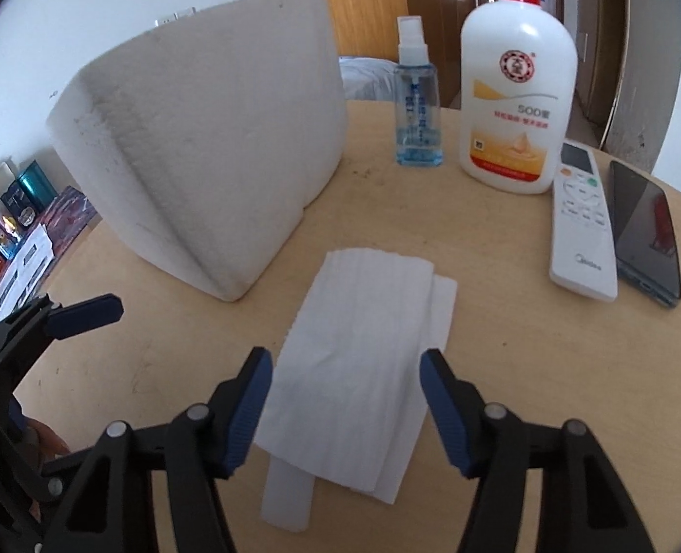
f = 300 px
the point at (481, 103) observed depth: 0.161 m
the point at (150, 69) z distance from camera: 0.079 m
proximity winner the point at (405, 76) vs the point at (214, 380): the point at (214, 380)
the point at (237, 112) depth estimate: 0.131 m
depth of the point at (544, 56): 0.108 m
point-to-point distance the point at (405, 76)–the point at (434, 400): 0.212 m
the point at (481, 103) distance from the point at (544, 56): 0.060 m
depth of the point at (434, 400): 0.095 m
